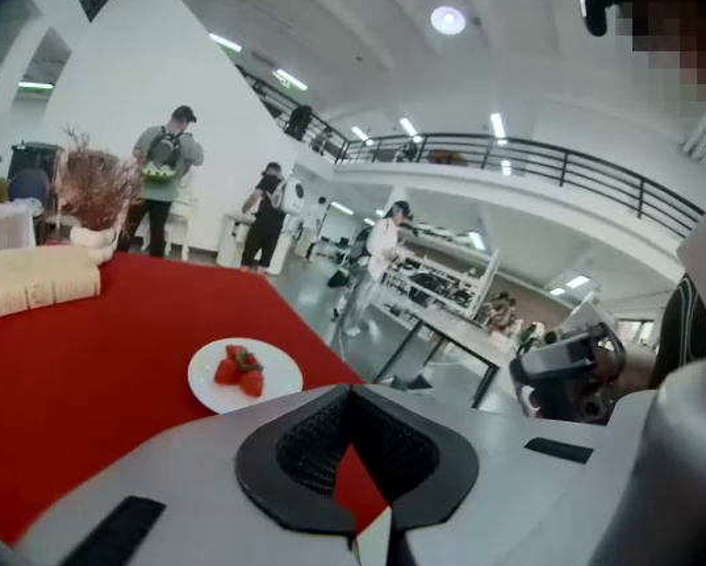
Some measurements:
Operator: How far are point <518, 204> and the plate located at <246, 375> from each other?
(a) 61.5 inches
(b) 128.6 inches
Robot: (b) 128.6 inches
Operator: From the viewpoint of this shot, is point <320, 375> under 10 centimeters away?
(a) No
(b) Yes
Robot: (a) No
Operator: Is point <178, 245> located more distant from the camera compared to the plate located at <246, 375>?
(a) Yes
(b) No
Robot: (a) Yes
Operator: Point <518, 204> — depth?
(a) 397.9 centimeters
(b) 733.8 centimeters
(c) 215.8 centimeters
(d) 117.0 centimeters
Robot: (c) 215.8 centimeters
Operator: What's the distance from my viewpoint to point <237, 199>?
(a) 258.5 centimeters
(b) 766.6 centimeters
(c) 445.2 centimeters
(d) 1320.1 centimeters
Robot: (a) 258.5 centimeters
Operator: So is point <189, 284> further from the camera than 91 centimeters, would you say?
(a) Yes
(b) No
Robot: (b) No
